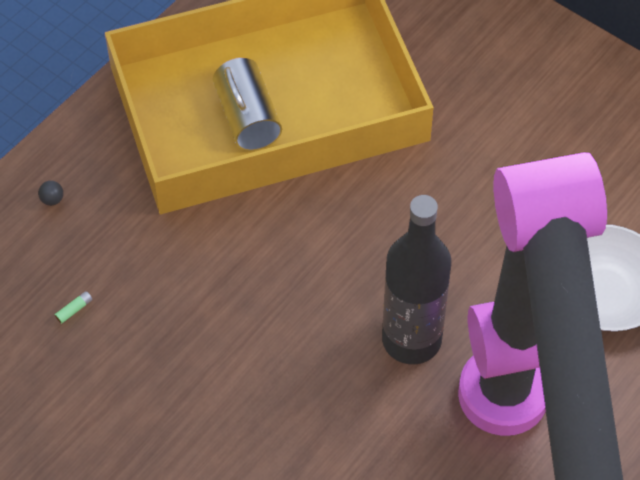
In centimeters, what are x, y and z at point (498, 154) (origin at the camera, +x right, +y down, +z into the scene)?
(24.1, -11.5, 223.8)

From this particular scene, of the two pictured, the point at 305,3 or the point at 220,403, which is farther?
the point at 305,3

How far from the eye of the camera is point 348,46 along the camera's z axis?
2.334 meters

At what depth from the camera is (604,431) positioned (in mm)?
1553

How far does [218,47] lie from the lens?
2.334 meters

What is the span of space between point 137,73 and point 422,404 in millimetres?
637

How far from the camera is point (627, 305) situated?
2.108 metres

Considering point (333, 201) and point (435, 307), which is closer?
point (435, 307)

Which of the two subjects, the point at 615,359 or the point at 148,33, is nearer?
the point at 615,359

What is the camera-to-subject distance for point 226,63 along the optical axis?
2.239 m

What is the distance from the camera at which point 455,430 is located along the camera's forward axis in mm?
2020

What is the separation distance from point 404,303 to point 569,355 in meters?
0.402

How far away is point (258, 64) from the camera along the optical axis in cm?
231.8

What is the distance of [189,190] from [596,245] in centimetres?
53.2

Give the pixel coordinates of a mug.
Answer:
(247, 104)

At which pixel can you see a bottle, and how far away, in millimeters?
[416,288], 1911 millimeters

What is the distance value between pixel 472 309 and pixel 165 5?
1.651 m

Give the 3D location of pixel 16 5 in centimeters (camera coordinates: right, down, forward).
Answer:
(-61.7, -47.7, 337.7)

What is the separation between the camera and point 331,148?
2.190 metres
